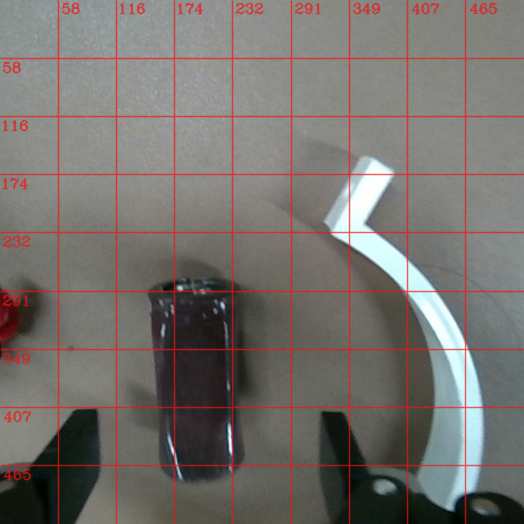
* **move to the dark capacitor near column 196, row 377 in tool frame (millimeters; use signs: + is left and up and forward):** 3, 26, -6
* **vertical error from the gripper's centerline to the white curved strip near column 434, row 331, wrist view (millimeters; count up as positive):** 39
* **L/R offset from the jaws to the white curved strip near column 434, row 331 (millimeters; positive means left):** -72
